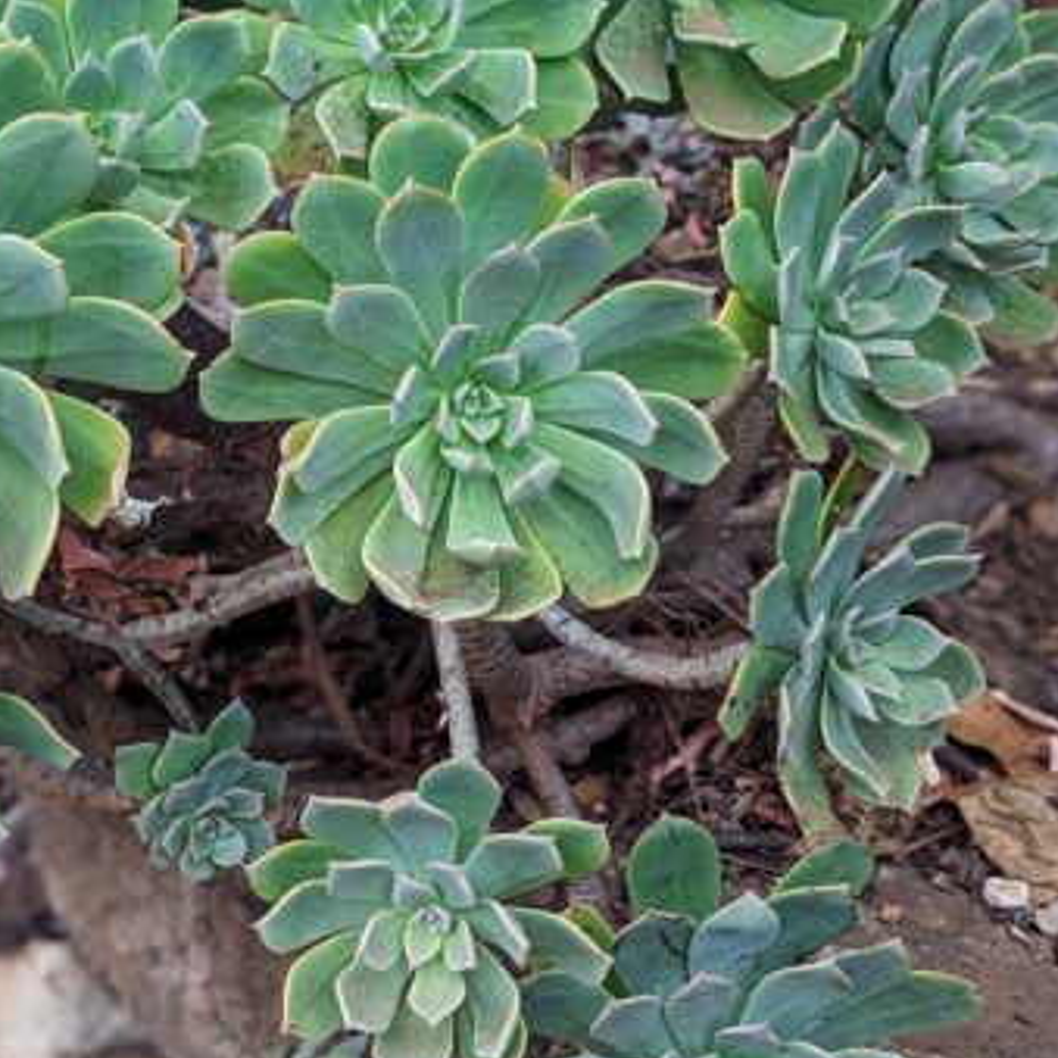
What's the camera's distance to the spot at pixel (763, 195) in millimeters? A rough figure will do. 889
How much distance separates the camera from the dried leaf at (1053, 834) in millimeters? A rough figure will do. 1014
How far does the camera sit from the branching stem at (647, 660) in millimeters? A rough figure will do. 925
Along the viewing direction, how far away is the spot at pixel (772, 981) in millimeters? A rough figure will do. 868
